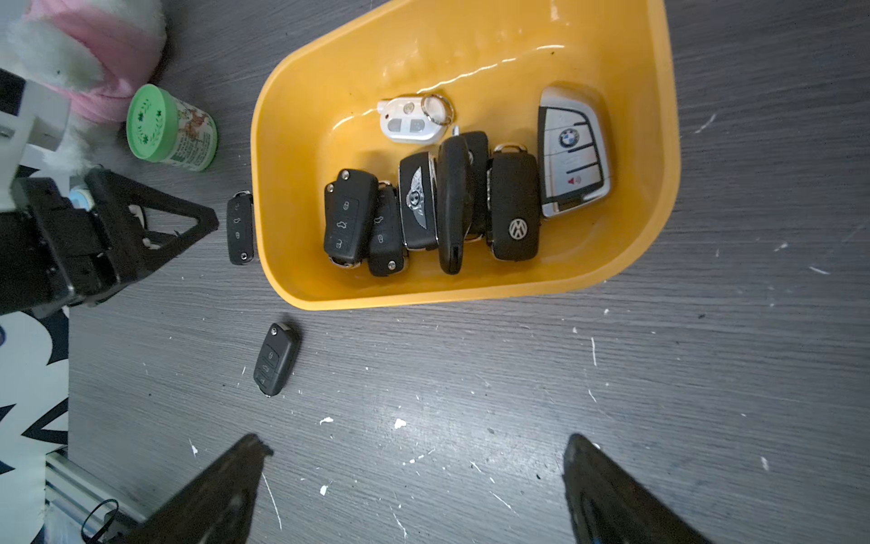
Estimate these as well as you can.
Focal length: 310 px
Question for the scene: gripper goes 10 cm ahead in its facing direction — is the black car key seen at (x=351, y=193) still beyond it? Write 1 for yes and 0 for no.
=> 1
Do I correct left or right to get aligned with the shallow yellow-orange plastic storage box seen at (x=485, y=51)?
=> right
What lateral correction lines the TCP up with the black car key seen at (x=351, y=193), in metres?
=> 0.054 m left
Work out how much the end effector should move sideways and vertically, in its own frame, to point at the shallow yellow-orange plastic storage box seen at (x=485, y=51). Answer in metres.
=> 0.039 m right, 0.120 m up
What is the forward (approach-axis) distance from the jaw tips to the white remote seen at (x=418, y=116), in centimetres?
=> 18.7 cm
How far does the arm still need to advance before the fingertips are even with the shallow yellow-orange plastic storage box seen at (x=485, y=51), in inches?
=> 6.9 in
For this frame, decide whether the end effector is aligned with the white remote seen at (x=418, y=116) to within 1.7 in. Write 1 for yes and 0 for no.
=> 0
